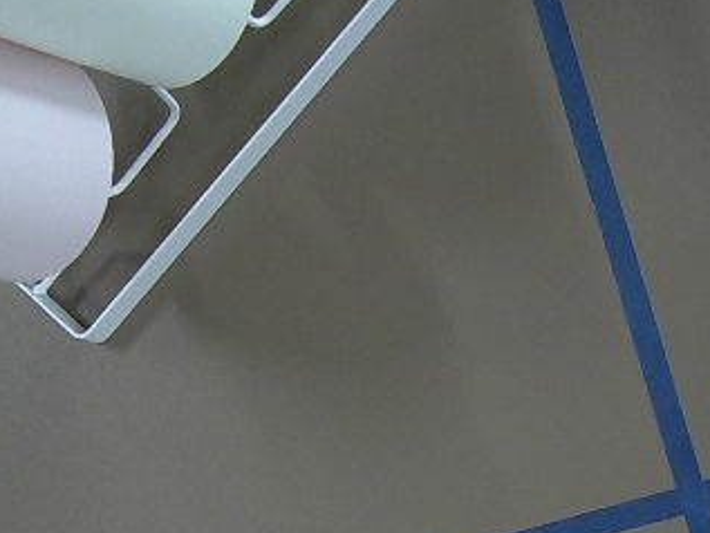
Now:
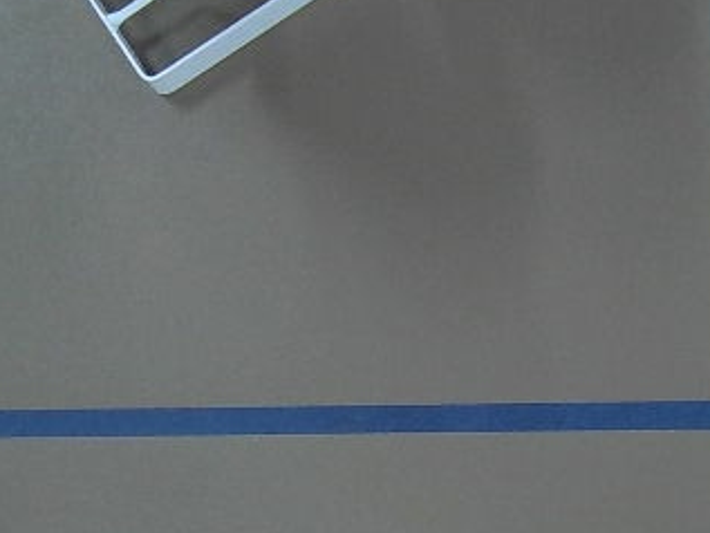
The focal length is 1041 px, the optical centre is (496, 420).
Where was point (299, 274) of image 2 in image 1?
[259, 472]
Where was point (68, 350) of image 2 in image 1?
out of view
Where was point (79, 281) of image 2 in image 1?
[69, 530]
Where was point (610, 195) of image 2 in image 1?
[520, 324]
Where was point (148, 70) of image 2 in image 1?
[81, 325]
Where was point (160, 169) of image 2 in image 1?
[113, 410]
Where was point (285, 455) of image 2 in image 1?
out of view
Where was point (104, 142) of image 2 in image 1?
[59, 399]
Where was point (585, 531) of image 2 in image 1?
out of view
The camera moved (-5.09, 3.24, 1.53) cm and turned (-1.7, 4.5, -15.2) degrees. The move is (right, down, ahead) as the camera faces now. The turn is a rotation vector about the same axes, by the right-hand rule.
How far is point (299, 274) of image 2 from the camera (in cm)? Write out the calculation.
Same point in image 1: (259, 472)
Lens distortion: small
Without the rotation = (259, 472) rotated by (1.7, -4.5, 15.2) degrees = (171, 366)
Shift in x = 171 - 299 = -128 px
Pixels from centre = 171 - 496 = -325 px
Depth = (focal length × move right - pixels from centre × move ahead) / shift = (1041 × (-5.09) - (-325) × 1.53) / (-128) = (-5298.69 - (-497.25)) / (-128) = -4801.44 / (-128) = 37.5 cm
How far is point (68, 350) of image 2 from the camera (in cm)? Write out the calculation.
Same point in image 1: out of view, so can't triangulate
Depth by eye ≈ 37.9 cm
